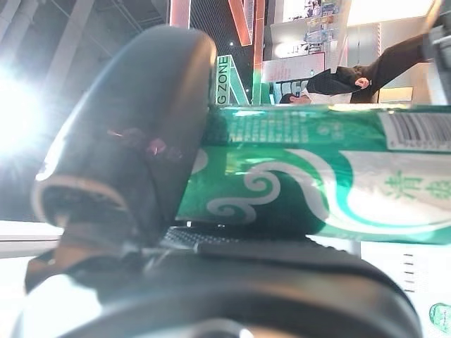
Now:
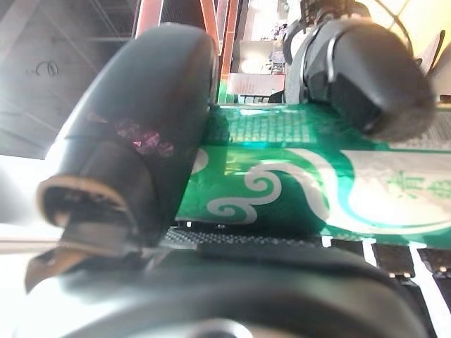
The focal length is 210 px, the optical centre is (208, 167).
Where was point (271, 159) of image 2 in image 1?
moved
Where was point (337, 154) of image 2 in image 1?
moved
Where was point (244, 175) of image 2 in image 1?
moved
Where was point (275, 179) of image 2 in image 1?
moved
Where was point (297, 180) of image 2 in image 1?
moved
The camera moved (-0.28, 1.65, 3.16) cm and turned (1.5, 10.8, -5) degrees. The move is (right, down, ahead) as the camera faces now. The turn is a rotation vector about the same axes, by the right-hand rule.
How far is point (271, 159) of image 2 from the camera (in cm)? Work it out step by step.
Match in image 1: it moved, so can't triangulate
Depth by eye ≈ 7.3 cm
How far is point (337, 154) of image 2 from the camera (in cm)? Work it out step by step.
Match in image 1: it moved, so can't triangulate
Depth by eye ≈ 7.3 cm
